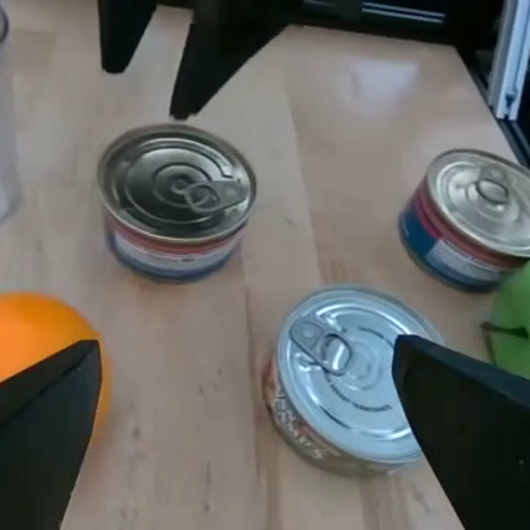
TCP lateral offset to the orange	8 cm to the left
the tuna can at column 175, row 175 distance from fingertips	16 cm
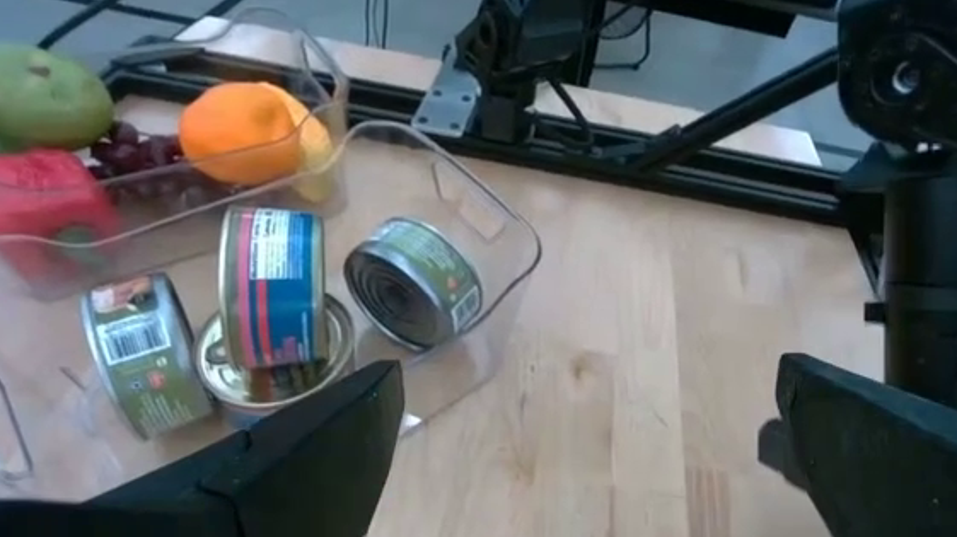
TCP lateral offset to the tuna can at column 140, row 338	20 cm to the left
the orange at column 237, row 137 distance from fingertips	36 cm
